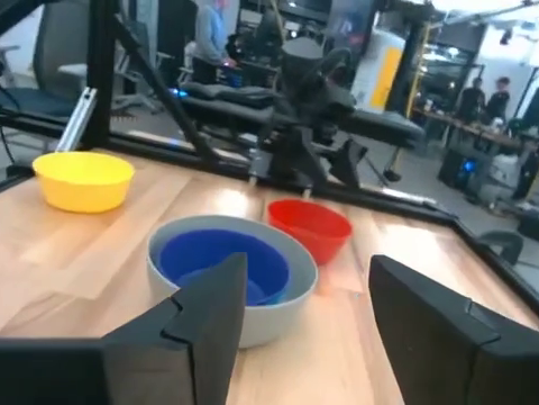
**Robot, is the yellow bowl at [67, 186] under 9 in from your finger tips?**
no

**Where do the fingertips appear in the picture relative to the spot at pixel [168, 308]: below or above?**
above

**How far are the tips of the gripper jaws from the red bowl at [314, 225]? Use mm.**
442 mm

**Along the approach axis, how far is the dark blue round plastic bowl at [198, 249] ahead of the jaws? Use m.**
0.238 m

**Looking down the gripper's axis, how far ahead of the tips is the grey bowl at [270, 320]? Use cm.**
14.7 cm

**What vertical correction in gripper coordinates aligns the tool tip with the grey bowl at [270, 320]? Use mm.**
down by 134 mm

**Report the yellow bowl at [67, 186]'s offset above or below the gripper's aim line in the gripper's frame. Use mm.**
down by 74 mm

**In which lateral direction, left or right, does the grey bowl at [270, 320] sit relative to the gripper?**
left

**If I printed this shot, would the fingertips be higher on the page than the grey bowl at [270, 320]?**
yes

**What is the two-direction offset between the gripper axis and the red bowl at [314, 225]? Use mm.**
right by 40 mm, down by 166 mm

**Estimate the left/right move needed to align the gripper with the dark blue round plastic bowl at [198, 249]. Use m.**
left by 0.096 m

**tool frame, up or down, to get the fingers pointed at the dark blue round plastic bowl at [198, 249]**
down

